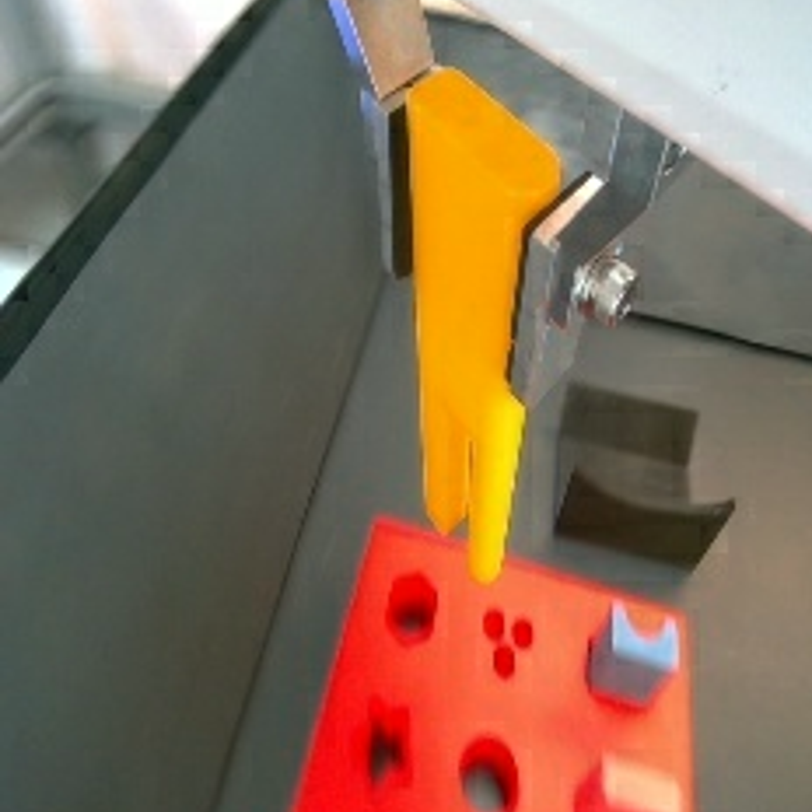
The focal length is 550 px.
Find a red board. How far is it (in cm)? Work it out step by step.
Position in the image: (439, 680)
Edges: (330, 691), (687, 691)
Apparent size = 687 − 330 = 357 px
Real size ≈ 23.3 cm
Distance = focal length × real size / apparent size = 550 × 23.3 / 357 = 35.9 cm
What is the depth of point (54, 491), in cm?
31.5
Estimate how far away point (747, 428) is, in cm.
53.7
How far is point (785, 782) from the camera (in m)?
0.382
